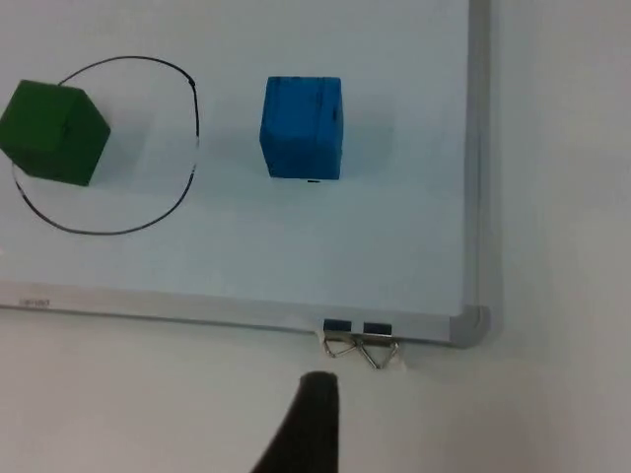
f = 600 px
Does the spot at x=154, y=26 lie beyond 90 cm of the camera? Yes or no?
no

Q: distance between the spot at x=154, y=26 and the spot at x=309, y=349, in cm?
30.3 cm

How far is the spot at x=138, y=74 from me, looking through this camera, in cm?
47.6 cm

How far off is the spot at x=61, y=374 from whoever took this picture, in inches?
15.2 in

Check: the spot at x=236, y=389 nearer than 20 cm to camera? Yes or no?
no

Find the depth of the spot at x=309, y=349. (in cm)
37.6 cm

